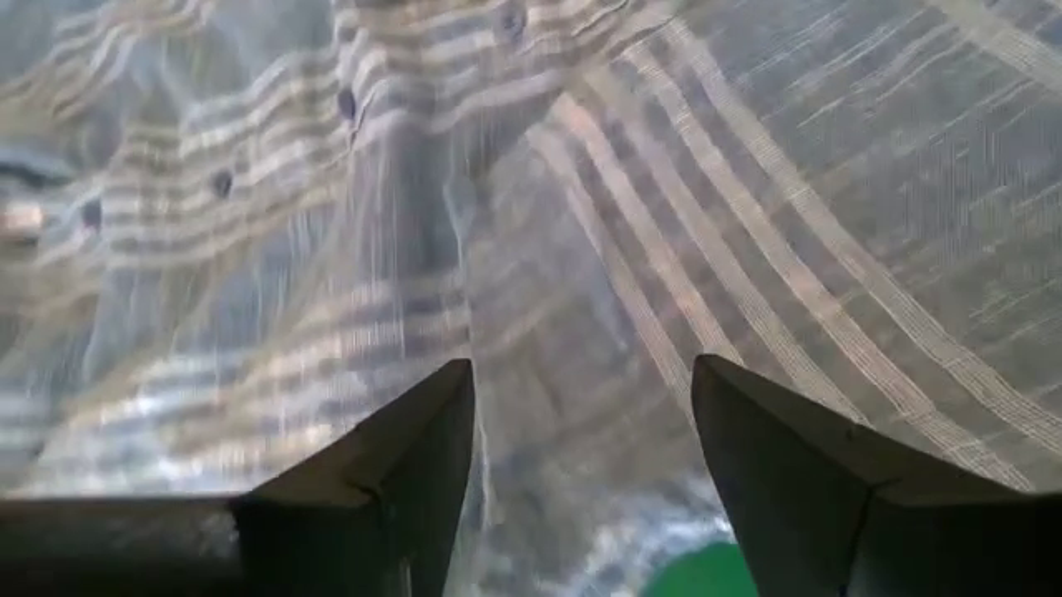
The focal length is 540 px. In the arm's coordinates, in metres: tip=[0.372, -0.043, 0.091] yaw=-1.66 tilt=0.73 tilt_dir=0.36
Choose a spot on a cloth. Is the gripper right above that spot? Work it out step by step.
Cloth: pixel (676, 196)
Spot straight below the gripper: (641, 414)
Error right in the picture: about 0.016 m
Error up in the picture: about 0.073 m
Picture right, in the arm's axes = (cos(yaw), sin(yaw)) = (cos(-1.66), sin(-1.66)) = (-0.089, -0.996)
Picture up, in the arm's axes = (-sin(yaw), cos(yaw)) = (0.996, -0.089)
Move = error right * picture right + error up * picture up = 0.016 * (-0.089, -0.996) + 0.073 * (0.996, -0.089) = (0.071, -0.022) m
Target = tip + move = (0.372, -0.043) + (0.071, -0.022) = (0.443, -0.065) m
Length of the move = sqrt(0.071^2 + (-0.022)^2) = 0.074 m
Lined up (within 0.02 m)? 0.074 >= 0.02, so no
